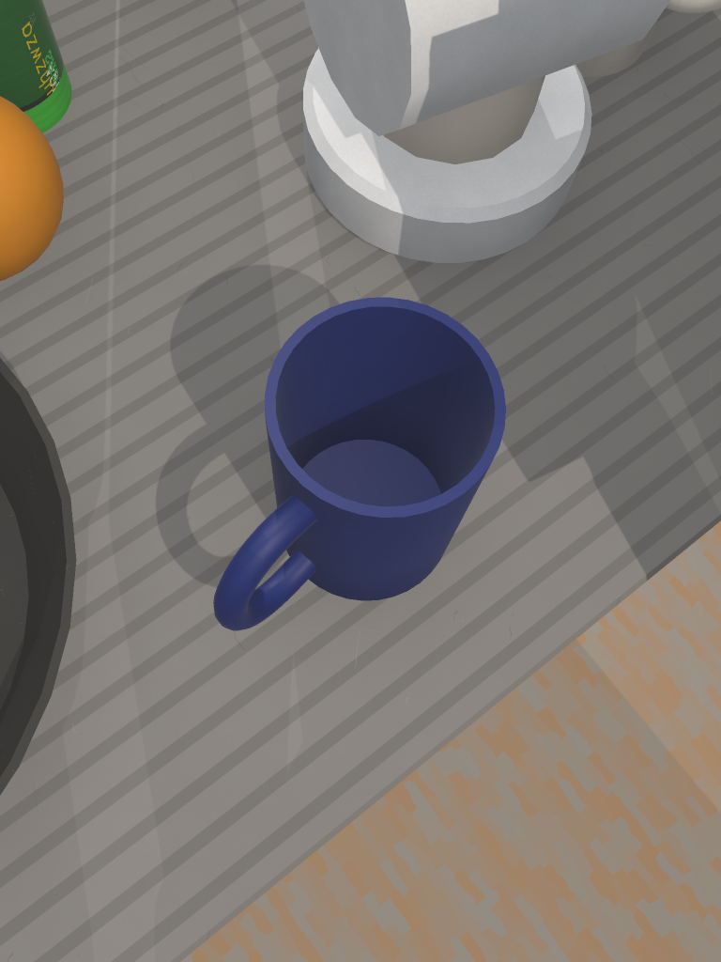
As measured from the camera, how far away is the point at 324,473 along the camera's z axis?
0.328 meters

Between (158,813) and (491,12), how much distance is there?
0.275 m

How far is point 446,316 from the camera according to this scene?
243mm

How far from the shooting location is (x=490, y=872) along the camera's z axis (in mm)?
931

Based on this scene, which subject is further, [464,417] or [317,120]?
[317,120]

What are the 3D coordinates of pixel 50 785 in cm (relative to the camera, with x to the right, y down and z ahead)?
(-10.4, 10.2, 29.0)

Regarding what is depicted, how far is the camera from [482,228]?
1.127 feet

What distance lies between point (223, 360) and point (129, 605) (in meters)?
0.104

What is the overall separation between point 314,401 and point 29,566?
0.119 m

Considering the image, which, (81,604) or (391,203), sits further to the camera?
(391,203)

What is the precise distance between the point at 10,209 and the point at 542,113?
0.692 ft

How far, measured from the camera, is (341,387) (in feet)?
0.940

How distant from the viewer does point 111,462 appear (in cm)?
33.0

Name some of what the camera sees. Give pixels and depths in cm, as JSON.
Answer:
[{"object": "mug", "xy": [371, 442], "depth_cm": 33.4}]

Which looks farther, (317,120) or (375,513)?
(317,120)

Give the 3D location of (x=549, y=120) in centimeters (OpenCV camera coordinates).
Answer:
(7.7, -14.7, 35.2)

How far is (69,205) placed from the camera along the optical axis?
1.209ft

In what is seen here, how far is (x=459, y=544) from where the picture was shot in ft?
1.068
